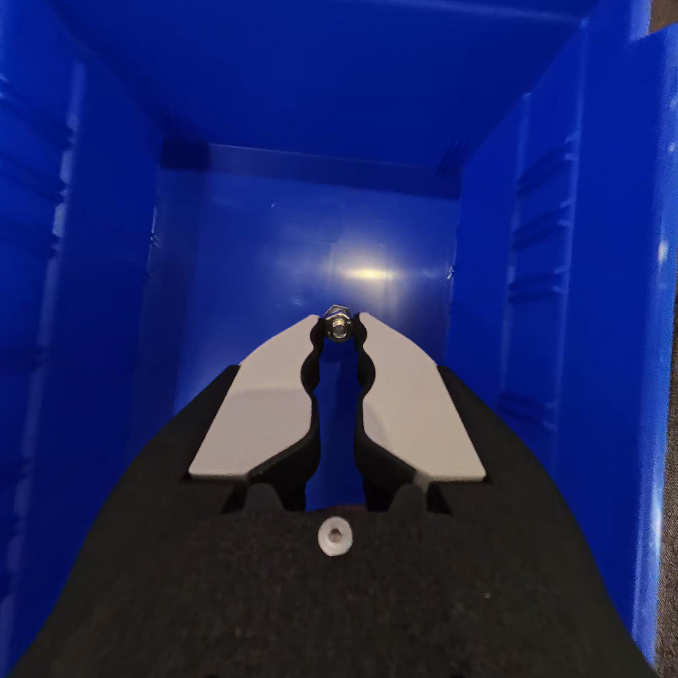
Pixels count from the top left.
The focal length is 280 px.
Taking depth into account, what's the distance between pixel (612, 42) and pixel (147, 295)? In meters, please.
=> The 3D distance between pixel (612, 42) and pixel (147, 295) comes to 0.226m.
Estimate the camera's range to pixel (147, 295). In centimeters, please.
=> Along the camera's viewing axis, pixel (147, 295) is 17.1cm out.
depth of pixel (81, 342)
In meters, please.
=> Pixel (81, 342) lies at roughly 0.138m from the camera.
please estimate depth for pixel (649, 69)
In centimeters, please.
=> Pixel (649, 69) appears at a camera distance of 7.9cm.
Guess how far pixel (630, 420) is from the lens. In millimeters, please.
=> The z-distance from the camera to pixel (630, 420) is 74mm.
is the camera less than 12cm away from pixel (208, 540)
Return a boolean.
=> true
